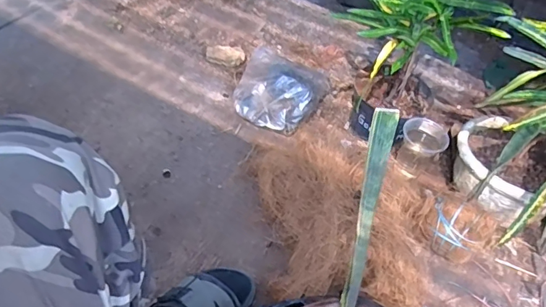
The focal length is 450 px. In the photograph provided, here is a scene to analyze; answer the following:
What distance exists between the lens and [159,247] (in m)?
0.82

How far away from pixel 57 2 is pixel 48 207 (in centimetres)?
108.6

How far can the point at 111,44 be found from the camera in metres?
1.14

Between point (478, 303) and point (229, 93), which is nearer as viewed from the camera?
point (478, 303)

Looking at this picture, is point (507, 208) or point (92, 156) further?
point (507, 208)

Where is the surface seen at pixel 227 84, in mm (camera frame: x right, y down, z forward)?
(-107, -164, 1076)

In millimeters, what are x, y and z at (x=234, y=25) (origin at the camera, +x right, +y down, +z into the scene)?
(-103, -347, 1218)

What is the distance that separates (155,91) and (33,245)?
0.78m

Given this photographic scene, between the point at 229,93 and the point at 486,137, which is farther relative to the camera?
the point at 229,93

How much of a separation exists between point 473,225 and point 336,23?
0.70m

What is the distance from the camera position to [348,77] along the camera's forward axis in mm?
1108

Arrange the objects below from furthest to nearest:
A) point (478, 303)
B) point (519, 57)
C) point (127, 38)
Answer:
point (127, 38) → point (478, 303) → point (519, 57)

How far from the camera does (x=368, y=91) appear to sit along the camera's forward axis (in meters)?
0.93

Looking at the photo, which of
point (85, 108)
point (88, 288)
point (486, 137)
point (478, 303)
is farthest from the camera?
point (85, 108)

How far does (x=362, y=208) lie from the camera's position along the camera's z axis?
406 millimetres

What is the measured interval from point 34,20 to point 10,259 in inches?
41.13

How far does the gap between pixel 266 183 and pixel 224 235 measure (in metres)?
0.12

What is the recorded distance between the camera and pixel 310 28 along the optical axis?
1.24 meters

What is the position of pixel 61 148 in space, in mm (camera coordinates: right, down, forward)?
(-157, -4, 345)

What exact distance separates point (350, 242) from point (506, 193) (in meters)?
0.28

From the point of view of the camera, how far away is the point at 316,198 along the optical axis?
0.81 m

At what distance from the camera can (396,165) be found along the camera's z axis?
91.8 cm

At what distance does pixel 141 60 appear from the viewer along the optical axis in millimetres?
1118
